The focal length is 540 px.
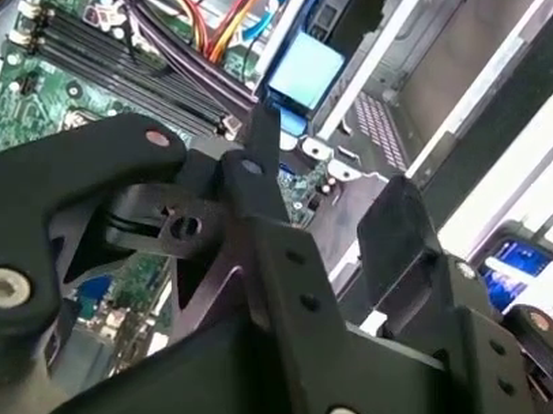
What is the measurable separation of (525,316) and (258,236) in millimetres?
67

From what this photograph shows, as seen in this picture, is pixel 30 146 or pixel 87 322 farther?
pixel 87 322

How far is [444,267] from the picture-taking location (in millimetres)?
120

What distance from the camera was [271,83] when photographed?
0.226 meters

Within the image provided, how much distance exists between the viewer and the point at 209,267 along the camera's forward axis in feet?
0.363

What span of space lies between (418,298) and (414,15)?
0.281 meters

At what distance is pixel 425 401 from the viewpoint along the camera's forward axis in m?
0.083

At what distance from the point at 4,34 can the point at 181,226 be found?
333mm

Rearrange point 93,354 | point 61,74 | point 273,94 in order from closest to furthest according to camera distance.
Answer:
point 273,94 < point 61,74 < point 93,354

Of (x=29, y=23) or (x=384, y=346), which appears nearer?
(x=384, y=346)

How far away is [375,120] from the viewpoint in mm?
312

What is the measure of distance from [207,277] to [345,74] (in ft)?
0.505

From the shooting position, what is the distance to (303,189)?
0.404 metres

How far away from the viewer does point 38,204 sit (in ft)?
0.260

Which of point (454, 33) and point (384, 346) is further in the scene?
point (454, 33)

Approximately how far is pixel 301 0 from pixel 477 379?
0.175 m

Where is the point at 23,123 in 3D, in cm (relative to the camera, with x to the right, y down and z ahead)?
(-18.2, -6.0, 39.1)

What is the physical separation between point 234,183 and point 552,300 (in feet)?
1.416

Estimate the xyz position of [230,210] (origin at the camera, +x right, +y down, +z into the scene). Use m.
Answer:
(-0.009, 0.001, 0.102)

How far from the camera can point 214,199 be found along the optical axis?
10.8 centimetres

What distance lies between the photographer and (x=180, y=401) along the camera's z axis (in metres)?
0.066

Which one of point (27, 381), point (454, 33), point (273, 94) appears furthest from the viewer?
point (454, 33)

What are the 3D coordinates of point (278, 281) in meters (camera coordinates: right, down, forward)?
(0.000, 0.011, 0.082)
